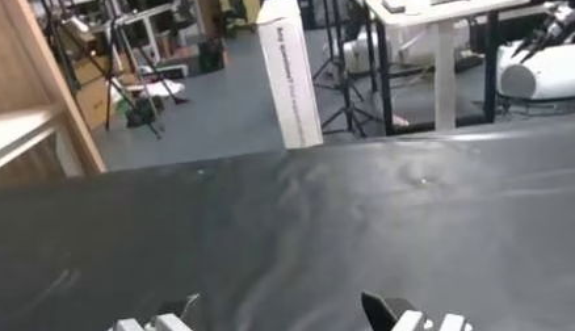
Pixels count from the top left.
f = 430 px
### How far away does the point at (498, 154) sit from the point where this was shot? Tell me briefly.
The point at (498, 154) is at a depth of 47.5 cm.

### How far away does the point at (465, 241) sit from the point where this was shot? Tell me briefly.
The point at (465, 241) is at a depth of 36.0 cm.

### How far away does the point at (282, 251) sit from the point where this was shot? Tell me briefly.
The point at (282, 251) is at a depth of 39.4 cm.

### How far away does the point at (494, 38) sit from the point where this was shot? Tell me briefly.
The point at (494, 38) is at a depth of 209.4 cm.

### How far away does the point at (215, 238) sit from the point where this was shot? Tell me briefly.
The point at (215, 238) is at a depth of 43.3 cm.

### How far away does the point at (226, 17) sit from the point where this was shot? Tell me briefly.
The point at (226, 17) is at a depth of 649.7 cm.

